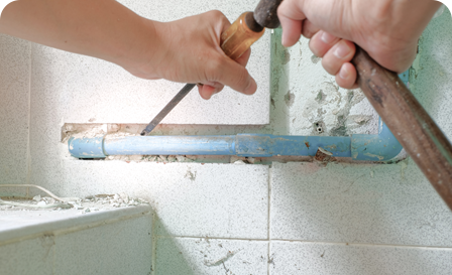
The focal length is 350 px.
The direct distance between the blue pvc pipe located at <241, 144> and the chisel metal blade located at <167, 109> works out to 9 cm.
The estimated width of the blue pvc pipe located at <241, 144> is 2 cm.
The blue pvc pipe located at <241, 144> has a depth from the camera of 40 cm.
Of the wooden tool handle located at <240, 35> and the chisel metal blade, the camera is closer to the wooden tool handle.
